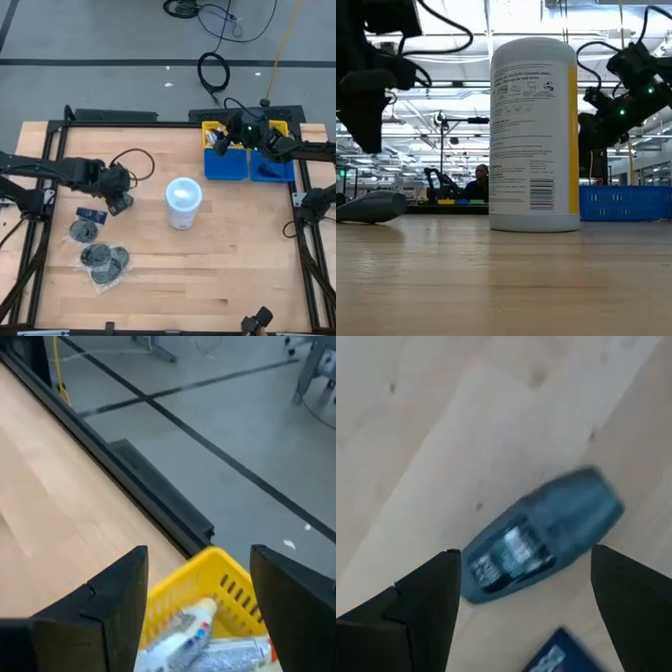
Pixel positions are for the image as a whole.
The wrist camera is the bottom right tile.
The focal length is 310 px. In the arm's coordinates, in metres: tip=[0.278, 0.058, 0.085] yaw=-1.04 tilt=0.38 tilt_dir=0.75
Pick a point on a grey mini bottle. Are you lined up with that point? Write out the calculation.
Grey mini bottle: pixel (543, 547)
Spot straight below the gripper: (524, 540)
Gap right in the image ≈ 0.010 m
Gap up in the image ≈ -0.003 m
Image right, in the arm's axes = (cos(yaw), sin(yaw)) = (cos(-1.04), sin(-1.04)) = (0.506, -0.862)
Image up, in the arm's axes = (-sin(yaw), cos(yaw)) = (0.862, 0.506)
Move = gap right · image right + gap up · image up = 0.010 · (0.506, -0.862) + (-0.003) · (0.862, 0.506) = (0.002, -0.010) m
Goal = tip + move = (0.278, 0.058) + (0.002, -0.010) = (0.280, 0.048) m
Distance to move = √(0.002² + (-0.010)²) = 0.010 m
Lined up (within 0.02 m)? 0.010 < 0.02, so yes
